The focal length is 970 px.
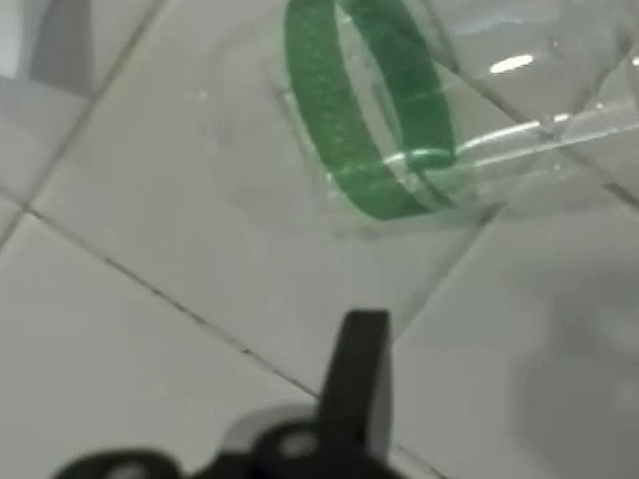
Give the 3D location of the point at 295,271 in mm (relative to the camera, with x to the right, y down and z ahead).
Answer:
(-7, 10, 307)

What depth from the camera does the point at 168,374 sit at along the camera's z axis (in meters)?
0.33

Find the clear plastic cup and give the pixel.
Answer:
(482, 80)

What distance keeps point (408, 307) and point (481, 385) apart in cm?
3.6

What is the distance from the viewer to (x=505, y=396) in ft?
1.02

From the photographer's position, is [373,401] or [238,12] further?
[238,12]

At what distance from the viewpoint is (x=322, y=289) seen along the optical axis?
308mm

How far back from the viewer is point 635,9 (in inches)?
10.45

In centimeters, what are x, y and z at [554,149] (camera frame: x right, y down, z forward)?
(7.0, -2.7, 28.2)

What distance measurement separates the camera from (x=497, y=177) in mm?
287

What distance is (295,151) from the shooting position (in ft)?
0.97

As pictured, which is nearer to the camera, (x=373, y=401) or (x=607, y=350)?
(x=373, y=401)

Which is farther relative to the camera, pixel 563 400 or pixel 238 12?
pixel 563 400

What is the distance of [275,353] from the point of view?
1.041 feet

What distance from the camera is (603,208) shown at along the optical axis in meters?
0.29

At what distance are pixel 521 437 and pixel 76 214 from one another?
15.7cm

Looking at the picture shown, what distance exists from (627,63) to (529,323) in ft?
0.28
